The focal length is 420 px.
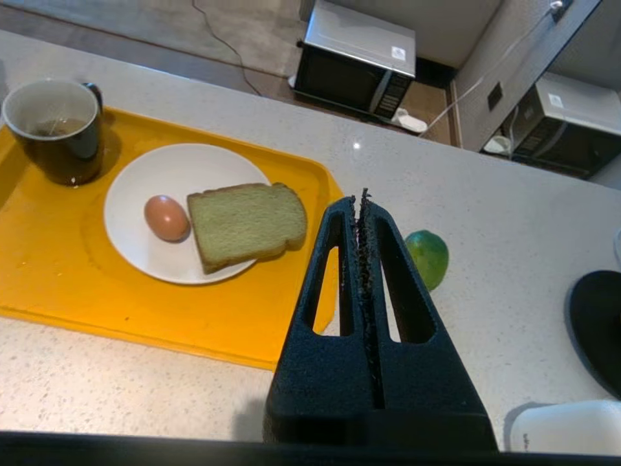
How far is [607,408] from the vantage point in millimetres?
347

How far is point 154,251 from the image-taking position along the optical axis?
1.557 feet

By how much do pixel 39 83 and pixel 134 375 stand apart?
329mm

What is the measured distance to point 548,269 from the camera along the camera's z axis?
0.608 metres

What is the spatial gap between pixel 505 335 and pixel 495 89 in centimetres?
148.4

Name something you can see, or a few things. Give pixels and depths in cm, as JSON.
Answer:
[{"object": "plate", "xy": [172, 171], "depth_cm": 53.2}, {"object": "bread", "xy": [246, 222], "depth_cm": 49.1}]

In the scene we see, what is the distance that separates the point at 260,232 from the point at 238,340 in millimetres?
124

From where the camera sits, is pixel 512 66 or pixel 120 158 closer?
pixel 120 158

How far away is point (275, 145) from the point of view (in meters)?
0.612

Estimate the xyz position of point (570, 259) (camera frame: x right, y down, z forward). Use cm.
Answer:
(39.8, 4.1, 62.8)

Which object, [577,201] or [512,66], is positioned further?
[512,66]

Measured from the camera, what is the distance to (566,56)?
1978mm

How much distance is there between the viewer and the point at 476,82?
75.49 inches

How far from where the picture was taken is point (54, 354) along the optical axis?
408 mm

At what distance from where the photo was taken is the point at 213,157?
21.76 inches

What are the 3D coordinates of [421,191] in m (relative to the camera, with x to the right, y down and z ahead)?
(0.169, -0.063, 0.629)

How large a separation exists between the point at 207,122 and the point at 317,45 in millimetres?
1249

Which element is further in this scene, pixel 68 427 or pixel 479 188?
pixel 479 188
